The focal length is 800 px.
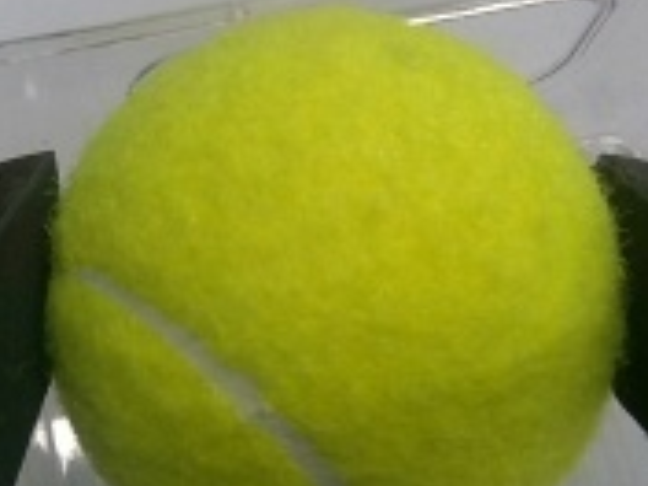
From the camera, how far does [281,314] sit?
79 millimetres

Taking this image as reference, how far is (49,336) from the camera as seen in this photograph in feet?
0.31

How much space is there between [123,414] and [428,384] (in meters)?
0.03

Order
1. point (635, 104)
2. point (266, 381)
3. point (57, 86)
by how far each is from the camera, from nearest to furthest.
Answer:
point (266, 381) → point (57, 86) → point (635, 104)

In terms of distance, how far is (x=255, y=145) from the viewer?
84 mm

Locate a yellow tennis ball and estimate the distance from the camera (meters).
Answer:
(336, 296), 0.079 meters

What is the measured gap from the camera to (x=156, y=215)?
0.279ft

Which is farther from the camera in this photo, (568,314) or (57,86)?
(57,86)

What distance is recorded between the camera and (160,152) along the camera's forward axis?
0.09m

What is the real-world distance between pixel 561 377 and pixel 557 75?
0.14 meters

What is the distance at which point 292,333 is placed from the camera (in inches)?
3.10

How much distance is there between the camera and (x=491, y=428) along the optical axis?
8.4cm

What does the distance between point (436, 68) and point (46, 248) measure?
0.05 metres

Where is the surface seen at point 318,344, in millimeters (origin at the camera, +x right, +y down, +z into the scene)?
(-1, 10, 79)

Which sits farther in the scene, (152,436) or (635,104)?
(635,104)

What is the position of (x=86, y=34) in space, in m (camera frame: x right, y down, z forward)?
(-0.036, -0.031, 0.119)

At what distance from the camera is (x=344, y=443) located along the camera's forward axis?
0.08m
